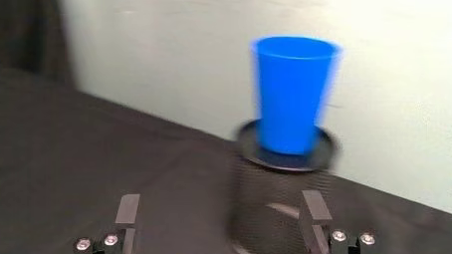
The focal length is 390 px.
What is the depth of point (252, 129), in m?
0.34
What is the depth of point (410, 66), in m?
0.64
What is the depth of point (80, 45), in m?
1.09
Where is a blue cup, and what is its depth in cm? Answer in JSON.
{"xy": [295, 67], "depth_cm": 27.2}
